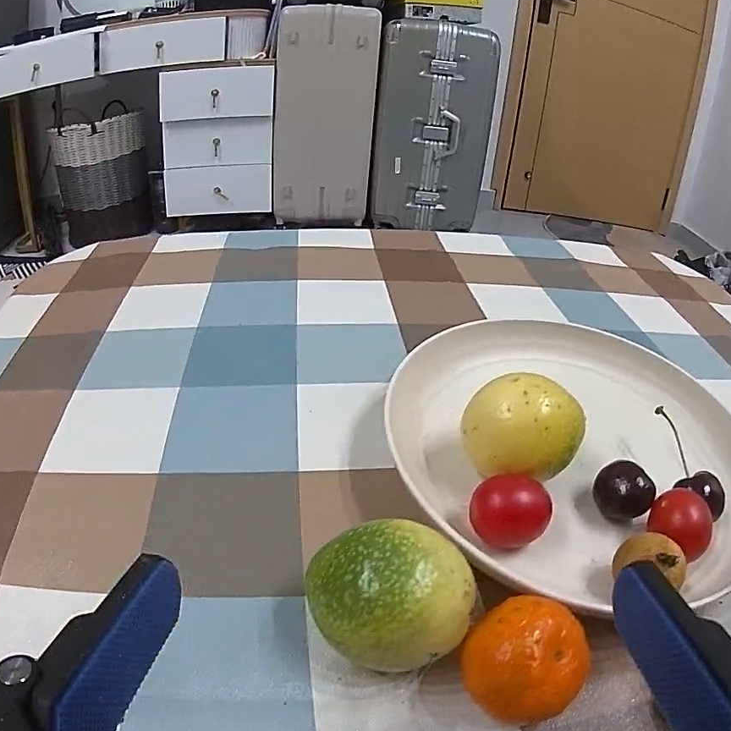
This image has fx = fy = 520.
To guide a person at the camera from the speckled green fruit @ (388, 587) to the tomato @ (510, 507), do I say go right or left?
a: right b: left
a
A vertical partition drawn in the image halfway between the tomato @ (510, 507) and the speckled green fruit @ (388, 587) splits the picture in two. Which part holds the tomato @ (510, 507): left or right?
a: left b: right
b
